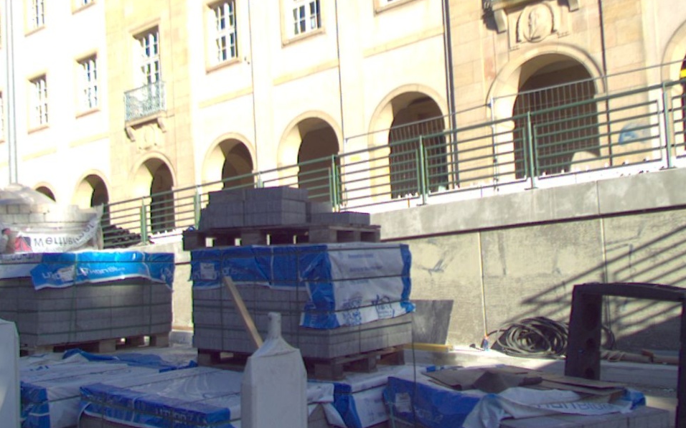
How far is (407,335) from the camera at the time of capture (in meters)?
4.66

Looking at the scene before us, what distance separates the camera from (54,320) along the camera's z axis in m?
5.01

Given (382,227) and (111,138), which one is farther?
(111,138)

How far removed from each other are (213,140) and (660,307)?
1604 cm

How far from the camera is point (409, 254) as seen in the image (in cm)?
458

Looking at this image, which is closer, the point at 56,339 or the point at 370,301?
the point at 370,301

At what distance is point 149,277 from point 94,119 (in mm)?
22930

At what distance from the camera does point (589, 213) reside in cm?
1060

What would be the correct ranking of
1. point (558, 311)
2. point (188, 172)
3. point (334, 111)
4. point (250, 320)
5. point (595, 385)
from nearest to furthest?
point (250, 320)
point (595, 385)
point (558, 311)
point (334, 111)
point (188, 172)

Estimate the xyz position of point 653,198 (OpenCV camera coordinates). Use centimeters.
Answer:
(425, -19, 998)

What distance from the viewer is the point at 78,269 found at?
5189 millimetres

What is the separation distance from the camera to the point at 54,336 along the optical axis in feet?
16.3

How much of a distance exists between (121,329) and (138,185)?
20999 millimetres

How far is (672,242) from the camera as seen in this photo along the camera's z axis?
32.7ft

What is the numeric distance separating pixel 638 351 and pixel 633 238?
5.07ft

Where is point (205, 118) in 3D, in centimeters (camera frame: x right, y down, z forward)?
(-448, -299, 2329)

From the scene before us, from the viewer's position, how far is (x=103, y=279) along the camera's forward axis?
17.7ft

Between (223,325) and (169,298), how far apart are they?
4.69 feet

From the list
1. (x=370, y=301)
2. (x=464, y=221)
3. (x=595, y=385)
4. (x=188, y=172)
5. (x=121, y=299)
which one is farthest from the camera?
(x=188, y=172)

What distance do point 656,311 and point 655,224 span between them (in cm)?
119

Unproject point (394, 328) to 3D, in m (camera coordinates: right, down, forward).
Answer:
(0.32, 0.71, 4.51)

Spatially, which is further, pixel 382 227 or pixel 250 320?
pixel 382 227

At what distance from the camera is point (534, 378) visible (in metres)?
9.90
